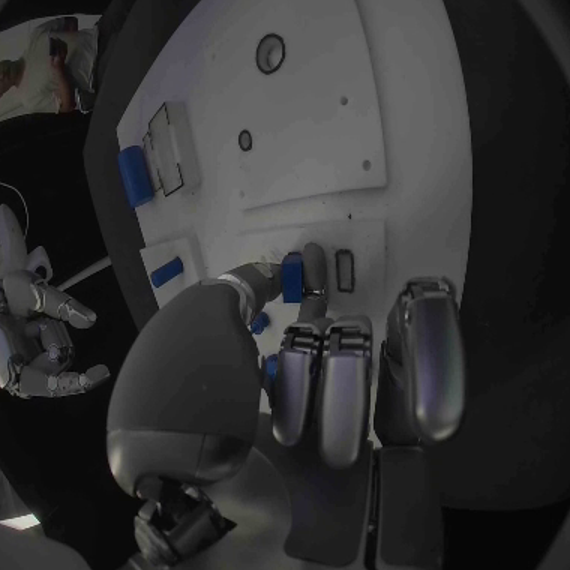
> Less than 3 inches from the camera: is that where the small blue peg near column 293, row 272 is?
No.
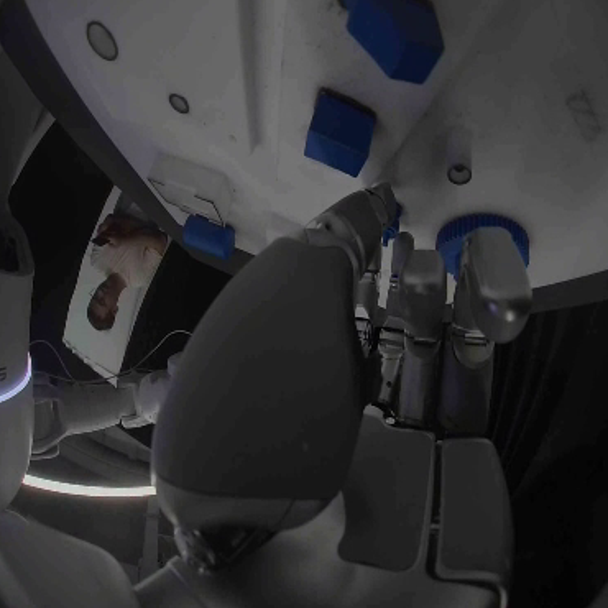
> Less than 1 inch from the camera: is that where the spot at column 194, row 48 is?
No.
